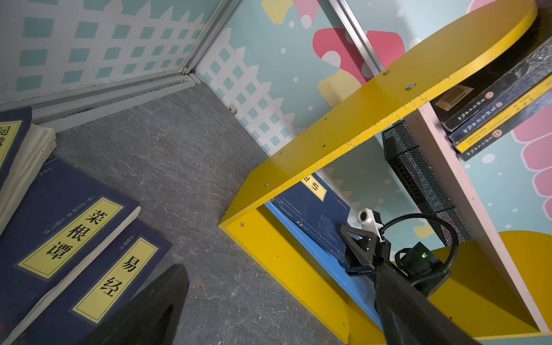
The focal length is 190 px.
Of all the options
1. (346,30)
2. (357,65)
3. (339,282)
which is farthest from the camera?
(357,65)

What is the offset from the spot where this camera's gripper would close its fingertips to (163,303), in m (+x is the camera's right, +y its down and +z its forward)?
(-0.046, 0.000, -0.017)

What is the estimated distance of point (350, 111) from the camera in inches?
13.33

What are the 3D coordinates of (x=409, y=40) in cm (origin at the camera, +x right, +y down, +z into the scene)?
(34.3, -31.2, 50.8)

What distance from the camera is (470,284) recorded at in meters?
0.460

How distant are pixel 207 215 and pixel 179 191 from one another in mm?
71

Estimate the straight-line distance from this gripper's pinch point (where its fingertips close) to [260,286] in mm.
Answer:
382

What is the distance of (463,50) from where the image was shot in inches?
8.70

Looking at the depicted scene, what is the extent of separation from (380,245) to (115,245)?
450 millimetres

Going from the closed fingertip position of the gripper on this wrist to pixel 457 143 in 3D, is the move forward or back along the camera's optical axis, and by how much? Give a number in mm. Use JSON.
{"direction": "forward", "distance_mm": 134}

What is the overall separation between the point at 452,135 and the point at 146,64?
0.630 metres

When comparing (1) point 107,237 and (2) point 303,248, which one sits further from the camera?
(2) point 303,248

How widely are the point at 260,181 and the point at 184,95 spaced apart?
316mm

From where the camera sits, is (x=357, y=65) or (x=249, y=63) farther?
(x=249, y=63)

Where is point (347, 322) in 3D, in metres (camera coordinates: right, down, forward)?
(0.203, 0.435, 0.576)

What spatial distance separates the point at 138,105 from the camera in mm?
403

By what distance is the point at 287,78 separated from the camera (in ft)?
1.997

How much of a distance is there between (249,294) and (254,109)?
1.696 ft

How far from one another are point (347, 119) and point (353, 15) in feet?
1.076

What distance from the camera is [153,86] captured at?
1.564 feet

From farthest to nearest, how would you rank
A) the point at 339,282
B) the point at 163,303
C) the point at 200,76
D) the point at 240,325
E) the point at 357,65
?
the point at 200,76 → the point at 357,65 → the point at 339,282 → the point at 240,325 → the point at 163,303

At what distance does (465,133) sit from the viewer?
0.221 meters

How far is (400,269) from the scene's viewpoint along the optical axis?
393 mm

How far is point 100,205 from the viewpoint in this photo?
0.850 feet

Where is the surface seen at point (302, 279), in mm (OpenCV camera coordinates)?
(61, 281, 515)

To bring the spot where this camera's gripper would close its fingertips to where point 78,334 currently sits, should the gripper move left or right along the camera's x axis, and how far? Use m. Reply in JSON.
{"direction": "left", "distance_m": 0.217}

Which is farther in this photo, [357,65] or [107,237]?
[357,65]
